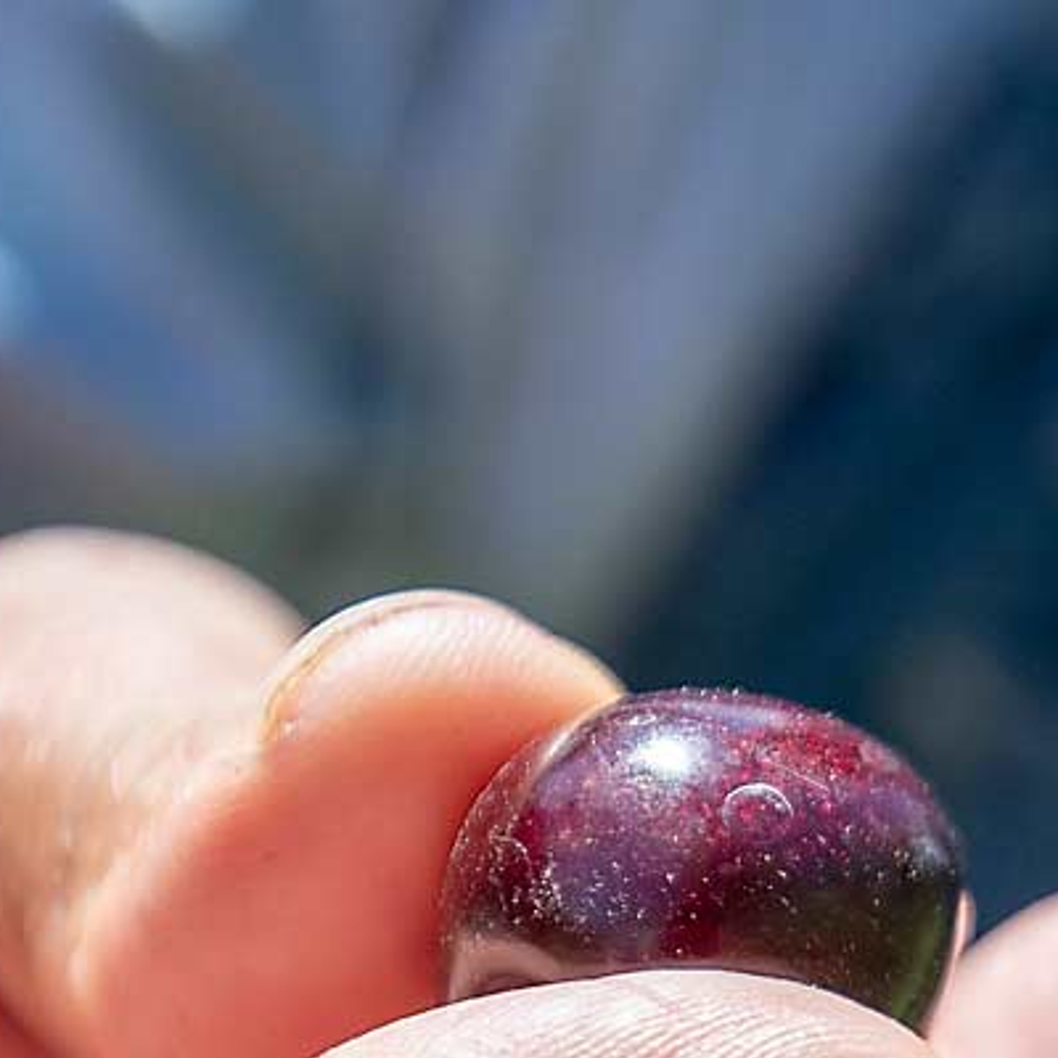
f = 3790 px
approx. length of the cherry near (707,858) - 2.3 centimetres.
